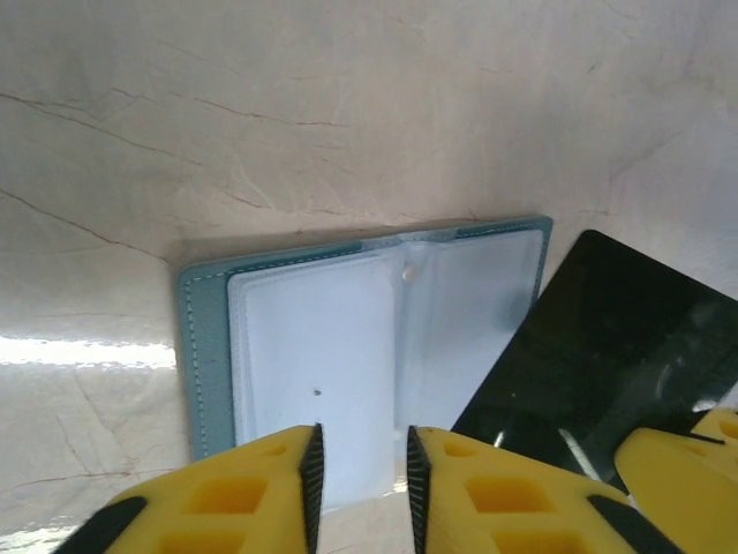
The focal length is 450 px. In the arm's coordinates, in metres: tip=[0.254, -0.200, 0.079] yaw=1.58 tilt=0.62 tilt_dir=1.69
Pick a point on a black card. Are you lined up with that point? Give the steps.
Black card: pixel (626, 345)
Going straight down, the gripper lands at: (259, 341)
Error right in the image ≈ 0.083 m
Error up in the image ≈ 0.001 m
Image right, in the arm's axes = (cos(yaw), sin(yaw)) = (cos(1.58), sin(1.58)) = (-0.009, 1.000)
Image up, in the arm's axes = (-sin(yaw), cos(yaw)) = (-1.000, -0.009)
Move = error right × image right + error up × image up = 0.083 × (-0.009, 1.000) + 0.001 × (-1.000, -0.009) = (-0.002, 0.083) m
Target = tip + move = (0.254, -0.200) + (-0.002, 0.083) = (0.252, -0.117) m
Distance to move = √((-0.002)² + 0.083²) = 0.083 m
Lined up (within 0.02 m)? 0.083 ≥ 0.02, so no
